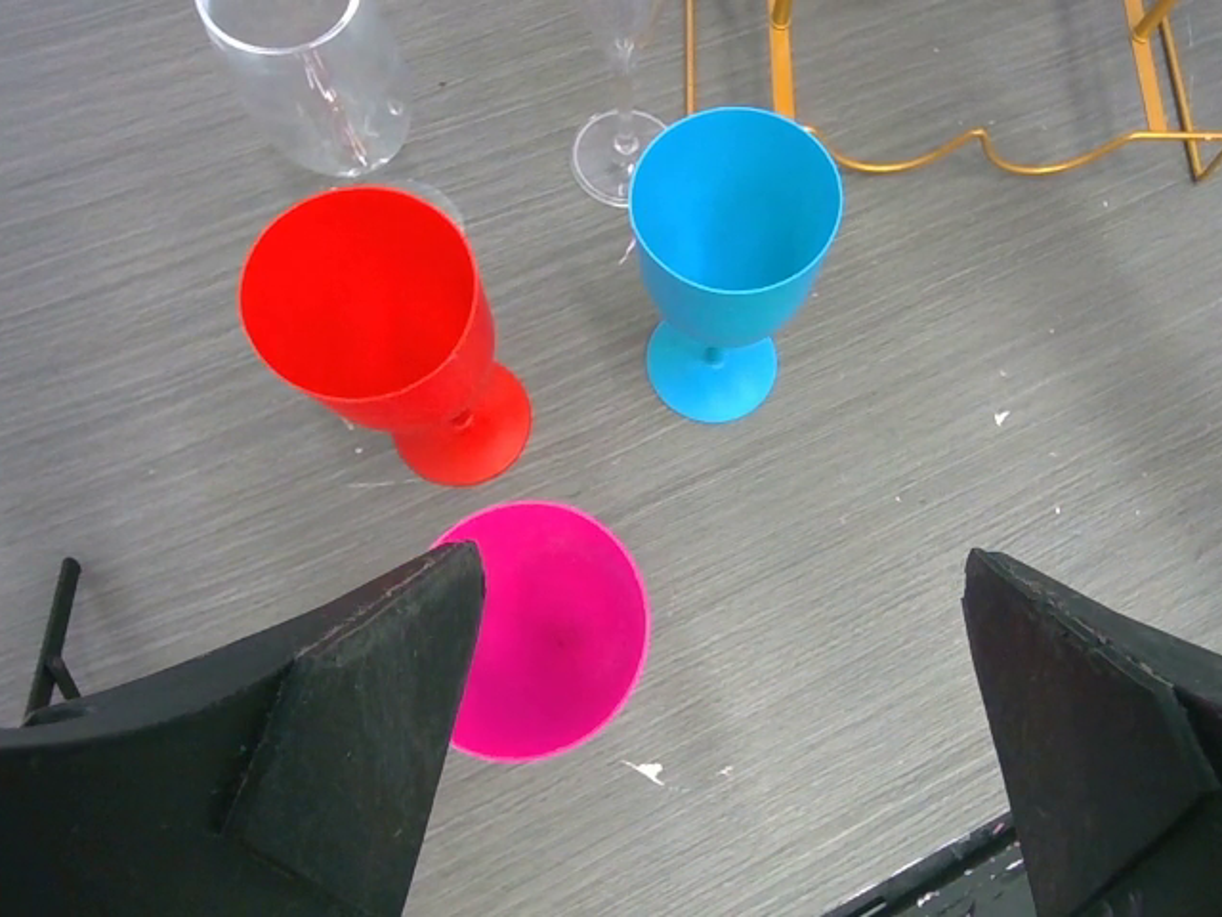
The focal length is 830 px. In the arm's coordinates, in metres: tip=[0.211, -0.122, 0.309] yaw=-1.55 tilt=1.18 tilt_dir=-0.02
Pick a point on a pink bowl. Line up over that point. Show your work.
Pink bowl: pixel (506, 721)
Where the gripper would land: (670, 668)
Offset right in the picture ≈ -0.062 m
Offset up in the picture ≈ -0.027 m
Picture right, in the arm's axes = (cos(yaw), sin(yaw)) = (cos(-1.55), sin(-1.55)) = (0.021, -1.000)
Picture up, in the arm's axes = (-sin(yaw), cos(yaw)) = (1.000, 0.021)
Move = offset right × picture right + offset up × picture up = -0.062 × (0.021, -1.000) + (-0.027) × (1.000, 0.021) = (-0.028, 0.061) m
Target = tip + move = (0.211, -0.122) + (-0.028, 0.061) = (0.183, -0.061) m
Distance to move = √((-0.028)² + 0.061²) = 0.067 m
Already lined up (within 0.02 m)? 0.067 ≥ 0.02, so no
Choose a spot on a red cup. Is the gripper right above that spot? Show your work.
Red cup: pixel (367, 319)
Where the gripper would land: (670, 668)
Offset right in the picture ≈ -0.138 m
Offset up in the picture ≈ 0.140 m
Picture right, in the arm's axes = (cos(yaw), sin(yaw)) = (cos(-1.55), sin(-1.55)) = (0.021, -1.000)
Picture up, in the arm's axes = (-sin(yaw), cos(yaw)) = (1.000, 0.021)
Move = offset right × picture right + offset up × picture up = -0.138 × (0.021, -1.000) + 0.140 × (1.000, 0.021) = (0.137, 0.141) m
Target = tip + move = (0.211, -0.122) + (0.137, 0.141) = (0.348, 0.019) m
Distance to move = √(0.137² + 0.141²) = 0.197 m
Lined up (within 0.02 m)? 0.197 ≥ 0.02, so no
